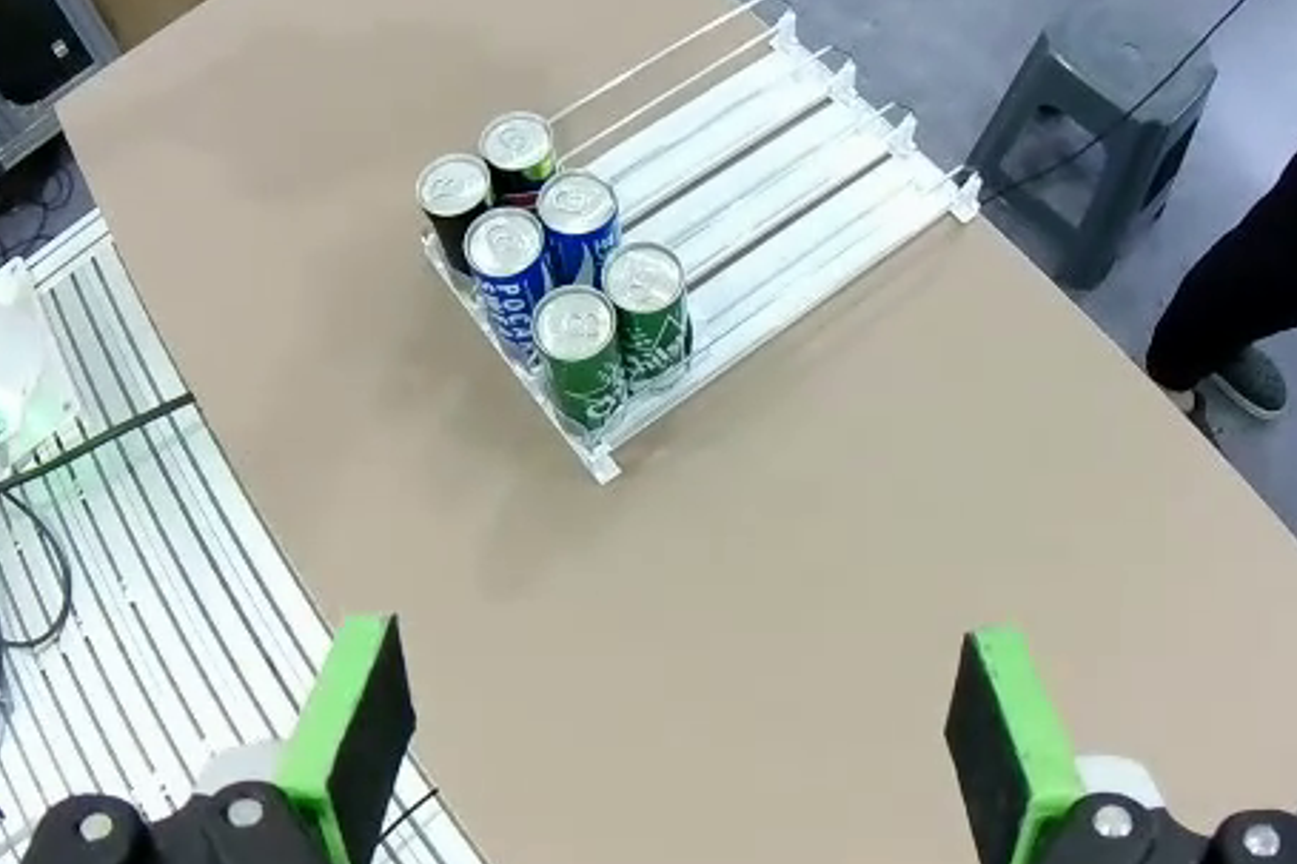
* **breadth of the blue can at (503, 243):** 4.8 cm
* **the blue can at (503, 243)/the rack at (782, 186) closer to camera:** The blue can
* **the green can at (580, 329) real width:** 4.7 cm
* **the green can at (580, 329) depth value:** 61.8 cm
* **measured distance the blue can at (503, 243) to the green can at (580, 329):** 8.1 cm
